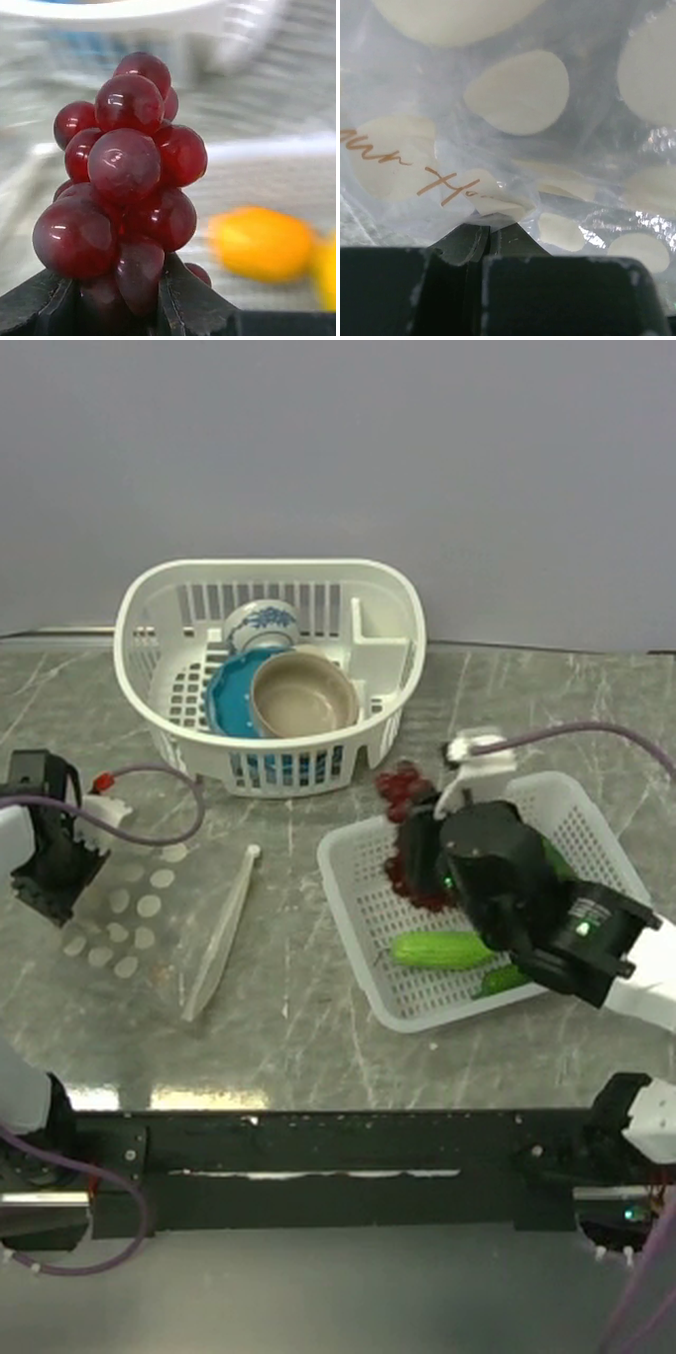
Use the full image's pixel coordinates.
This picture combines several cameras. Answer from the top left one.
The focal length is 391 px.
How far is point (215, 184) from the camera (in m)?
0.40
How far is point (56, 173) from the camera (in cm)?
44.0
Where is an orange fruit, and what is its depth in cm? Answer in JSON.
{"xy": [263, 243], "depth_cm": 32.9}
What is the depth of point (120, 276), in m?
0.11
